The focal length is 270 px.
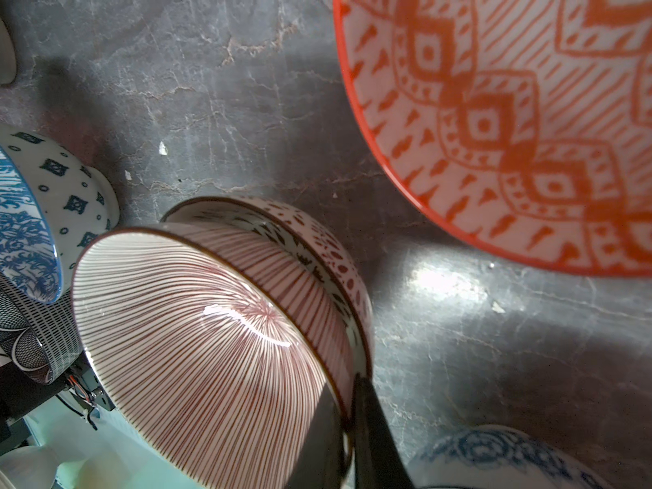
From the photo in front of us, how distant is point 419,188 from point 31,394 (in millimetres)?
490

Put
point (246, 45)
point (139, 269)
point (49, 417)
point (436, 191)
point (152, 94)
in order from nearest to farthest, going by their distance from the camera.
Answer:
point (436, 191) < point (139, 269) < point (246, 45) < point (152, 94) < point (49, 417)

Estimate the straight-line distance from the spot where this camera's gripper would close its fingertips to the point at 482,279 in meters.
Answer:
0.08

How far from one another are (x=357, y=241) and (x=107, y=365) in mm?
124

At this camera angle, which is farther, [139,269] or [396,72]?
[139,269]

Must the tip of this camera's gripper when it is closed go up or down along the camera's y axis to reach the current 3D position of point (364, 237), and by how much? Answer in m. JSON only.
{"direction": "up", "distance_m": 0.053}

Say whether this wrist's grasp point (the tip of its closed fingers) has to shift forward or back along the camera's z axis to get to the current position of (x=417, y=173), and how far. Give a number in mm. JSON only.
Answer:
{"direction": "back", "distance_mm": 23}

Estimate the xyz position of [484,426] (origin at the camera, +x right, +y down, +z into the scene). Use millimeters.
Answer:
(89, 94, 148)

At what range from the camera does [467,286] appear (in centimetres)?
13.0

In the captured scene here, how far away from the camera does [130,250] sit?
0.11m

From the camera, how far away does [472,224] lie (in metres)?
0.07

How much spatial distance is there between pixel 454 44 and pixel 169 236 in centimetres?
10.6

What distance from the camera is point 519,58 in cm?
8.6

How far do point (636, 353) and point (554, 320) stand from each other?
3.1cm

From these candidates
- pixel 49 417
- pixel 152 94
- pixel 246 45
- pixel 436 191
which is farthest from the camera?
pixel 49 417

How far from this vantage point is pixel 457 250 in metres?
0.13

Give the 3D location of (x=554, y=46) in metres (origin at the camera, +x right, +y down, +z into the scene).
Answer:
(0.073, -0.059, 0.081)

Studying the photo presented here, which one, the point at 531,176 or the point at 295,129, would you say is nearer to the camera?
the point at 531,176

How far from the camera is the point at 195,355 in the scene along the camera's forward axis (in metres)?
0.14

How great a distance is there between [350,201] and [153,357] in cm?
11.7

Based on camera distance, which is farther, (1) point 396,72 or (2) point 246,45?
(2) point 246,45

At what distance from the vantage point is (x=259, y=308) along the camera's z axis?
5.99 inches

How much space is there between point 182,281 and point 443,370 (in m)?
0.14

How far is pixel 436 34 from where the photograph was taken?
0.282 ft

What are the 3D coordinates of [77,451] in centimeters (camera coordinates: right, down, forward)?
(-46.3, 36.2, 55.7)

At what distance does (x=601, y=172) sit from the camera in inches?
2.97

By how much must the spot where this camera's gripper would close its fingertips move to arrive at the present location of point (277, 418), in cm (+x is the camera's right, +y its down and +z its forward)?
(-3.1, 3.0, 4.2)
